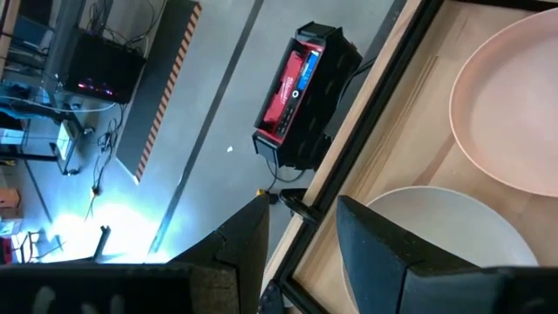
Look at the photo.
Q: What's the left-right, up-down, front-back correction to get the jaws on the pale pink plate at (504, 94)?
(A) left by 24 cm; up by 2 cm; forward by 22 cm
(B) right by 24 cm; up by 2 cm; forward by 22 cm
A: (B) right by 24 cm; up by 2 cm; forward by 22 cm
